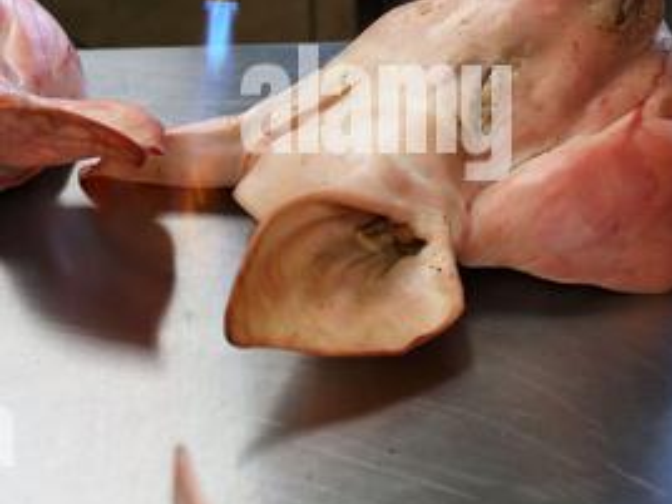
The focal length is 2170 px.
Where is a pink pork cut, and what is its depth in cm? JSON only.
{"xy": [425, 206], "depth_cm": 141.8}
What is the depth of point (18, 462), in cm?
130.5
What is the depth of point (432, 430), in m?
1.338
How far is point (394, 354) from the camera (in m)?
1.371
